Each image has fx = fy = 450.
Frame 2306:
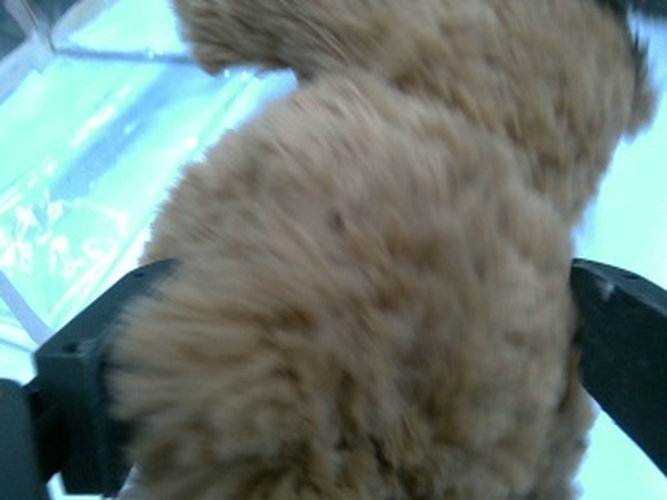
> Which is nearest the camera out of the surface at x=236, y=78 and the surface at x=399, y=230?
Of the surface at x=399, y=230 and the surface at x=236, y=78, the one nearer the lens is the surface at x=399, y=230.
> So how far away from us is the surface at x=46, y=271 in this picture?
The surface at x=46, y=271 lies at roughly 0.247 m from the camera.
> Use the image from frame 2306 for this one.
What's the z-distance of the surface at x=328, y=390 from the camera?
As far as I can tell, the surface at x=328, y=390 is 0.070 m from the camera.
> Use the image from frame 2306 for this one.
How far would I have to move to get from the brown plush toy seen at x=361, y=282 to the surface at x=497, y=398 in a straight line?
The distance from the brown plush toy seen at x=361, y=282 to the surface at x=497, y=398 is 0.032 m.
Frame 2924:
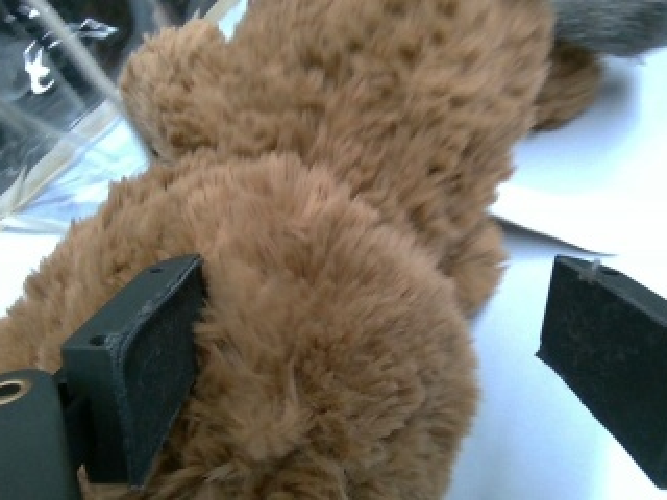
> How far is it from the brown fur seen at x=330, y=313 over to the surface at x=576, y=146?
A straight line from the brown fur seen at x=330, y=313 to the surface at x=576, y=146 would be 0.217 m long.
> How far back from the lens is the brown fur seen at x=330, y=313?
In this image, the depth of the brown fur seen at x=330, y=313 is roughly 0.093 m.
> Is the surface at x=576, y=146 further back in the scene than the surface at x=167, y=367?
yes
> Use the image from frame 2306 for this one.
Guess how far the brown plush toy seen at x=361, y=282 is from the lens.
The range from the camera to the brown plush toy seen at x=361, y=282 is 0.075 m.
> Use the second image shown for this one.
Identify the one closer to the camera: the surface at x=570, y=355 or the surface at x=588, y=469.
Of the surface at x=570, y=355 and the surface at x=588, y=469, the shallower in depth is the surface at x=570, y=355.
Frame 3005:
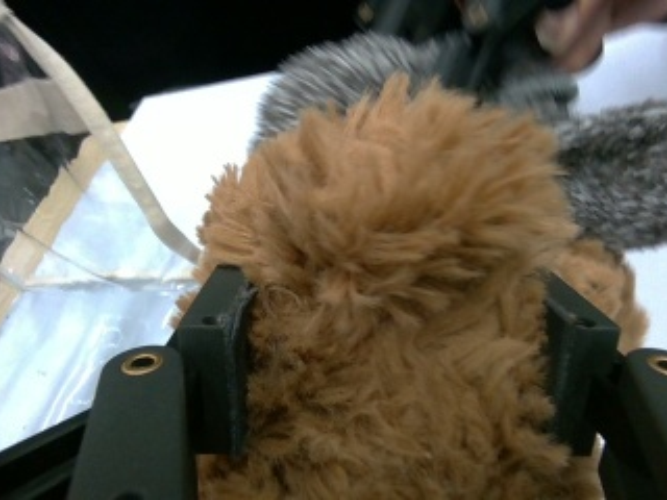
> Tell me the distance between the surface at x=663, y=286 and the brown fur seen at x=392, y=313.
Measured in 3D, the distance from the surface at x=663, y=286 to the brown fur seen at x=392, y=313 is 0.208 m.
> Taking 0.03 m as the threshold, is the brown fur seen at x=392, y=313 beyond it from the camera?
yes
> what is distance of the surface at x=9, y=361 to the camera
Along the camera's viewing axis, the surface at x=9, y=361 is 0.330 m out.
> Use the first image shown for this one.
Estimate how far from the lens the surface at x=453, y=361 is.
Relative to the camera, the surface at x=453, y=361 sits at a depth of 0.077 m.
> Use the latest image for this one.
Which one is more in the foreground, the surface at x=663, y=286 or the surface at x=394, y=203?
Of the surface at x=663, y=286 and the surface at x=394, y=203, the lower depth value goes to the surface at x=394, y=203.
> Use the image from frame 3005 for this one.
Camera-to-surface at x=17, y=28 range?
Relative to the camera, the surface at x=17, y=28 sits at a depth of 0.178 m.
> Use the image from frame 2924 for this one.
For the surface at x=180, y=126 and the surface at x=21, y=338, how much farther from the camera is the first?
The depth offset of the surface at x=180, y=126 relative to the surface at x=21, y=338 is 0.054 m.
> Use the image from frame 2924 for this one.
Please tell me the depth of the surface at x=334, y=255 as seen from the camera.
From the lens, the surface at x=334, y=255 is about 0.097 m away.
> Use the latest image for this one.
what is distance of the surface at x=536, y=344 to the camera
Relative to the camera, the surface at x=536, y=344 sits at a depth of 0.081 m.
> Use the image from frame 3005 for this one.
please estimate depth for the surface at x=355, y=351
The distance from the camera to the surface at x=355, y=351 is 0.083 m.
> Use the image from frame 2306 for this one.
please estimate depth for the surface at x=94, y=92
Measured from the camera, the surface at x=94, y=92 is 0.348 m away.
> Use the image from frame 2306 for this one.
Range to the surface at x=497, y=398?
The estimated depth of the surface at x=497, y=398 from the camera is 0.079 m.
